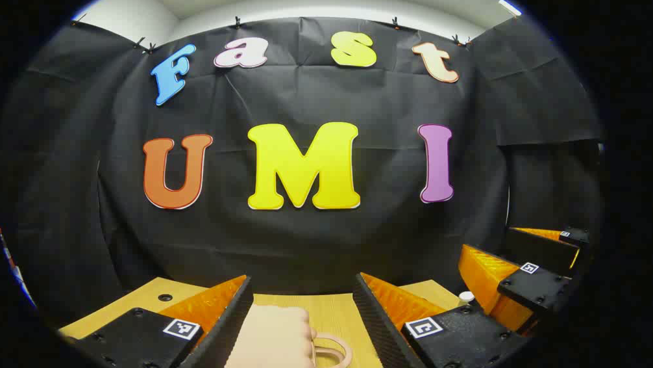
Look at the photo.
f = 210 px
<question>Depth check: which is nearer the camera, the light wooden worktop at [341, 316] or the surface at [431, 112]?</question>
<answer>The light wooden worktop at [341, 316]</answer>
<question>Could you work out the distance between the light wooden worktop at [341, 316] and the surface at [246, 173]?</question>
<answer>55.4cm</answer>
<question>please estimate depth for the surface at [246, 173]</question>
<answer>58.5cm</answer>
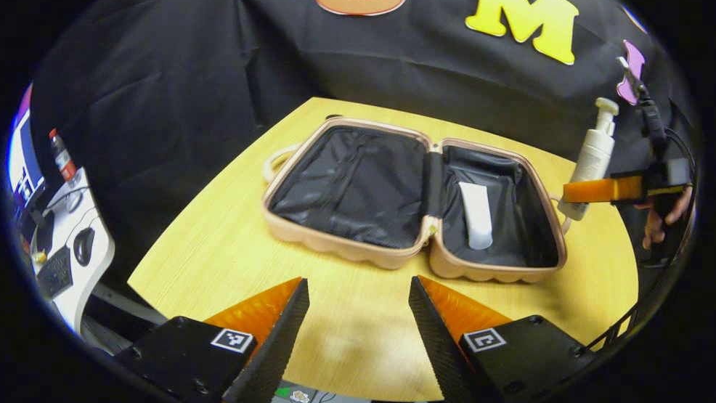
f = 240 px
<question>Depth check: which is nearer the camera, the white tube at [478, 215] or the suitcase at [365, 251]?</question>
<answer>The suitcase</answer>
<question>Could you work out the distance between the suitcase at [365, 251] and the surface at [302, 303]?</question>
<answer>14.0cm</answer>
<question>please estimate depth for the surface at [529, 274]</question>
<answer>24.6cm</answer>
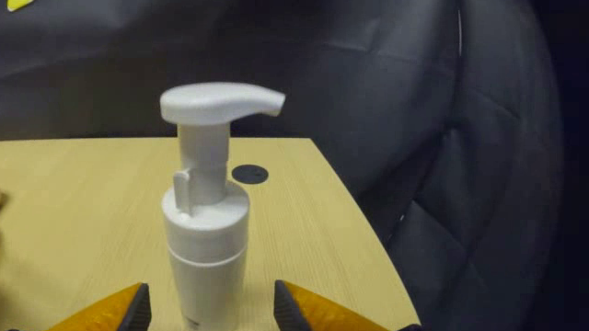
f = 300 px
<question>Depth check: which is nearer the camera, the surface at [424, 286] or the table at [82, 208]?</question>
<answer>The table at [82, 208]</answer>
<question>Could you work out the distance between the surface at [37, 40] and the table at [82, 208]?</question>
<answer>48.2cm</answer>
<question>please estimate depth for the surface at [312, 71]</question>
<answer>62.9cm</answer>
